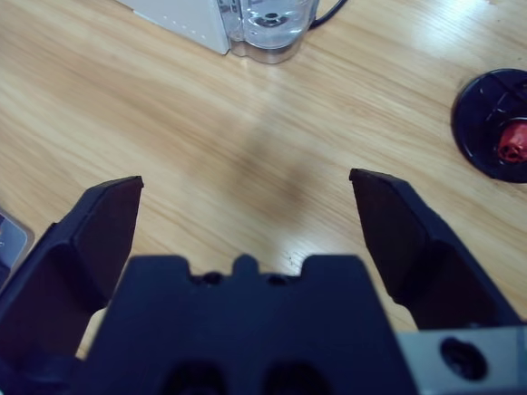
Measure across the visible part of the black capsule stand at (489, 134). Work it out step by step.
Actual span ≈ 9.9 cm
Opposite edges: (489, 72), (489, 176)
Span in the image = 176 − 72 = 104 px
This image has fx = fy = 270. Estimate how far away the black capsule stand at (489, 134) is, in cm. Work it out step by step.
Distance = focal length × actual span / span in the image = 270 × 9.9 / 104 = 25.7 cm
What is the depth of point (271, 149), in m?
0.27
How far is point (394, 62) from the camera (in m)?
0.27
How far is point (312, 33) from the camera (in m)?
0.28
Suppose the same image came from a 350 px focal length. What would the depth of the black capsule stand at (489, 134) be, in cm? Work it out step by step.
Distance = focal length × actual span / span in the image = 350 × 9.9 / 104 = 33.3 cm
